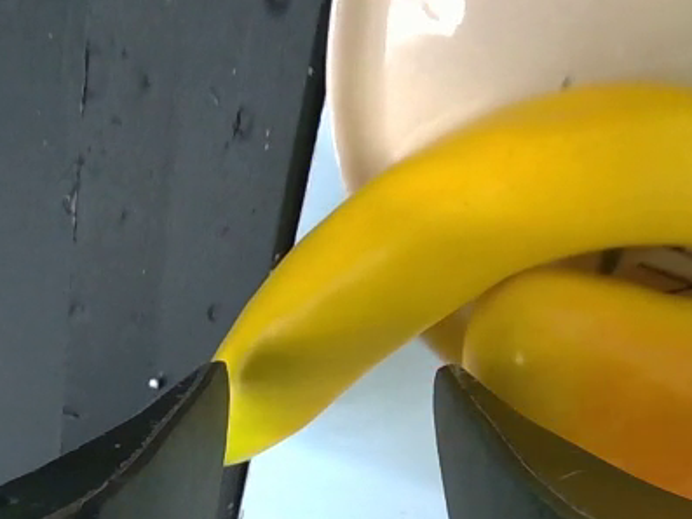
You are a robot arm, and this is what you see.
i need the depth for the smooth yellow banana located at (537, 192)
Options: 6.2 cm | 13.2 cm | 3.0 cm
13.2 cm
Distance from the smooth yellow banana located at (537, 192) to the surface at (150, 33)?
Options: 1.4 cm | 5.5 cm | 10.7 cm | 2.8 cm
10.7 cm
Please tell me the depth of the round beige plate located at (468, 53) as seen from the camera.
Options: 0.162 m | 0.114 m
0.162 m
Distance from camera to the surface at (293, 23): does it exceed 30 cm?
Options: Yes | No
No
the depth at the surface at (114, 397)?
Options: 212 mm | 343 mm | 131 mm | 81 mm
212 mm
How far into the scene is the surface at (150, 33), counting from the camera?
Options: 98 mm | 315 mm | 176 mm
176 mm
